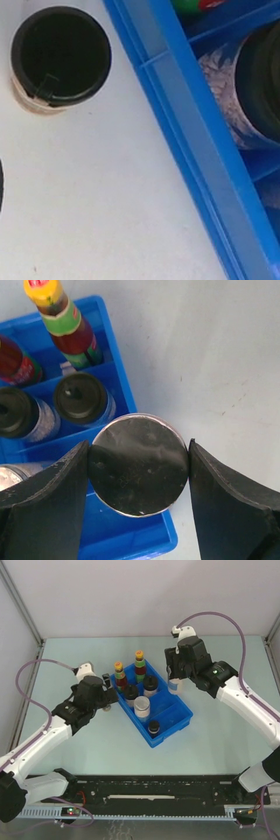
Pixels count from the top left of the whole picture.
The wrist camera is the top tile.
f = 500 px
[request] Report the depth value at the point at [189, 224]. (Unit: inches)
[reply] about 12.9in
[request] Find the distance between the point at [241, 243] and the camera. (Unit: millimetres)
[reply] about 296mm
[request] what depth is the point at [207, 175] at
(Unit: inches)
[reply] about 11.7in
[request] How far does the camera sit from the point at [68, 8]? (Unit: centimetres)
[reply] about 20.4cm
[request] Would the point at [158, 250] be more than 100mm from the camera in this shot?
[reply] yes
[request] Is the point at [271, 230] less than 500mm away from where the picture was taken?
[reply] yes
